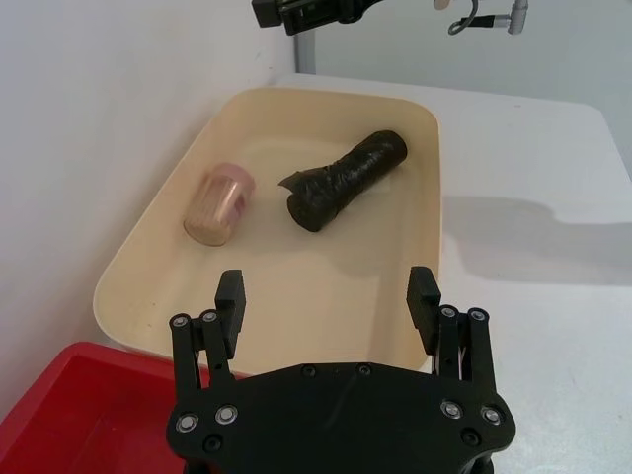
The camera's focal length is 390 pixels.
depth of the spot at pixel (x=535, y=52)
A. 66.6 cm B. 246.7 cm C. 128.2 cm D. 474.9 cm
A
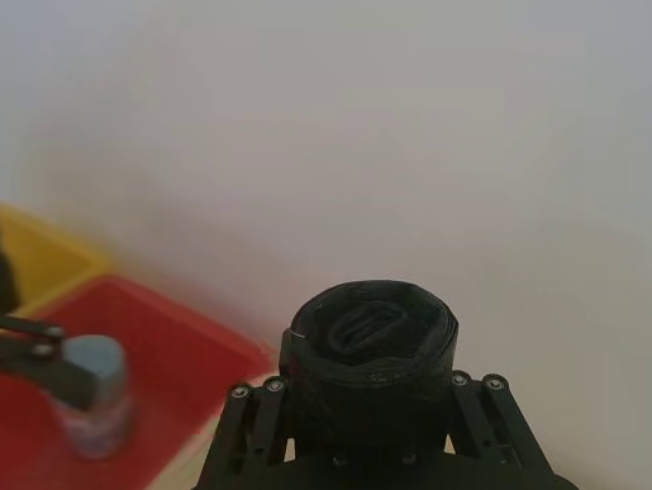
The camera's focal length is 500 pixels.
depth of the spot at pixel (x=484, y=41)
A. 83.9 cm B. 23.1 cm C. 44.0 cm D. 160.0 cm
B
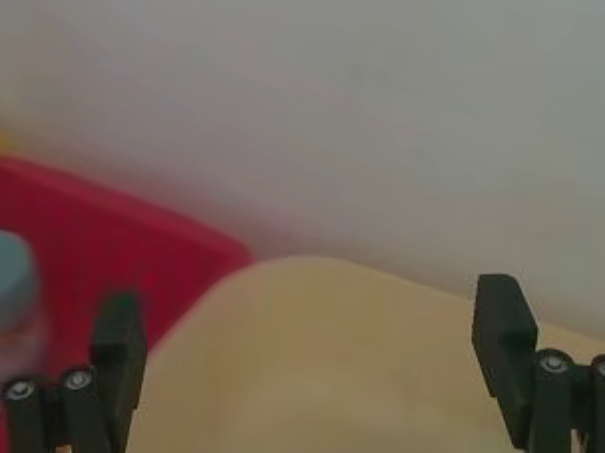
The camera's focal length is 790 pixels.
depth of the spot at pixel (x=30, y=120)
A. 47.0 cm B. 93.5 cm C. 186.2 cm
A
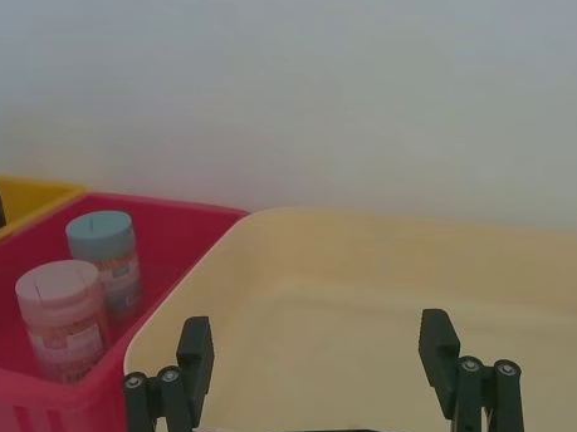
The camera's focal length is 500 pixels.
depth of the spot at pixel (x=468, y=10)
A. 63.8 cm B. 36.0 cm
B
